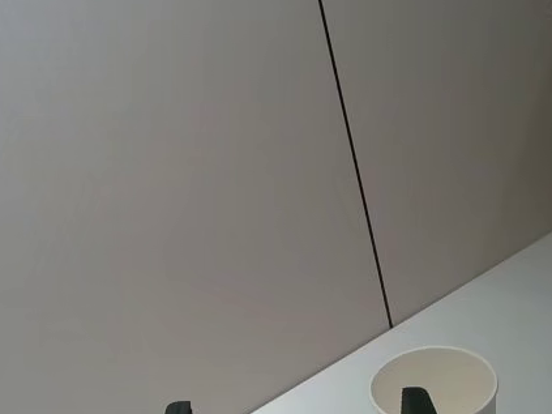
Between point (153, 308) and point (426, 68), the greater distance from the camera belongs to point (426, 68).
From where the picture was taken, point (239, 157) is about fifty-one centimetres away.
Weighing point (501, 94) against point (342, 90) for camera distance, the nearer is point (342, 90).
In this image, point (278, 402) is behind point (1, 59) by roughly fifteen centimetres.
